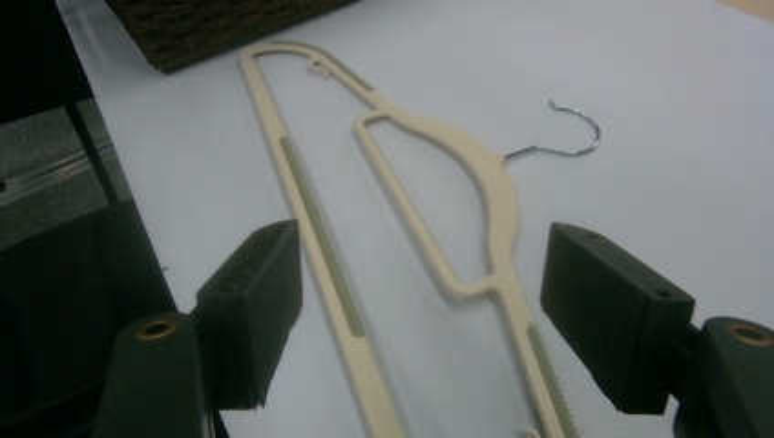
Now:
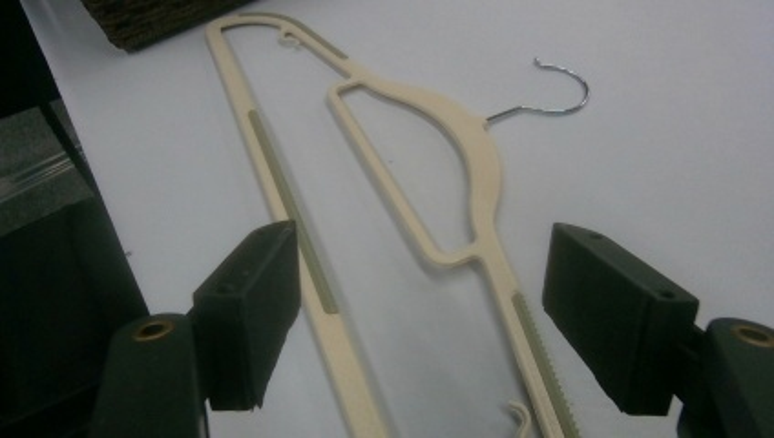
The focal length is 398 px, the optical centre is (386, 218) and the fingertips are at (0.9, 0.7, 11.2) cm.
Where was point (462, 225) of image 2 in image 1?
[481, 257]
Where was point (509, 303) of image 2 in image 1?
[524, 335]
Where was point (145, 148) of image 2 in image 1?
[180, 166]
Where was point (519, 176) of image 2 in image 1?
[534, 212]
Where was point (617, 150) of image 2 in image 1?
[627, 192]
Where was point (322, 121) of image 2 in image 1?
[348, 149]
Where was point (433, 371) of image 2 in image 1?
[452, 396]
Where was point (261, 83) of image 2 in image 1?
[291, 110]
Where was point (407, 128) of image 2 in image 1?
[429, 161]
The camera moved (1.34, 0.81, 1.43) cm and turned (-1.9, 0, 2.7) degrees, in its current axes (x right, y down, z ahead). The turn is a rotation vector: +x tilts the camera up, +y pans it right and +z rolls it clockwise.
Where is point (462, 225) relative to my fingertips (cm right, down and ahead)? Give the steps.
Match in image 1: (481, 257)
Lens distortion: small
Corrected for the turn = (481, 257) rotated by (1.9, 0, -2.7) degrees = (482, 239)
Parallax in x = 482 - 462 = 20 px
Pixels from centre = 482 - 386 = 96 px
Depth = (focal length * move right - pixels from centre * move ahead) / parallax = (398 * 1.34 - 96 * 1.43) / 20 = (533.32 - 137.28) / 20 = 396.04 / 20 = 19.8 cm
Right of the camera = (x - centre x) * depth / focal length = (462 - 386) * 19.8 / 398 = 3.8 cm
Down from the camera = (y - centre y) * depth / focal length = (225 - 218) * 19.8 / 398 = 0.3 cm
From the fingertips = (right, down, depth) - fingertips = (3.8, 0.3, 19.8) - (0.9, 0.7, 11.2) = (2.9, -0.4, 8.6) cm
Between the fingers? no
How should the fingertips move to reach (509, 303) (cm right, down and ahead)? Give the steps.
Match in image 1: (524, 335)
Lens distortion: small
Corrected for the turn = (524, 335) rotated by (1.9, 0, -2.7) degrees = (528, 314)
Parallax in x = 528 - 509 = 19 px
Pixels from centre = 528 - 386 = 142 px
Depth = (focal length * move right - pixels from centre * move ahead) / parallax = (398 * 1.34 - 142 * 1.43) / 19 = (533.32 - 203.06) / 19 = 330.26 / 19 = 17.4 cm
Right of the camera = (x - centre x) * depth / focal length = (509 - 386) * 17.4 / 398 = 5.4 cm
Down from the camera = (y - centre y) * depth / focal length = (303 - 218) * 17.4 / 398 = 3.7 cm
From the fingertips = (right, down, depth) - fingertips = (5.4, 3.7, 17.4) - (0.9, 0.7, 11.2) = (4.5, 3.0, 6.2) cm
Between the fingers? no
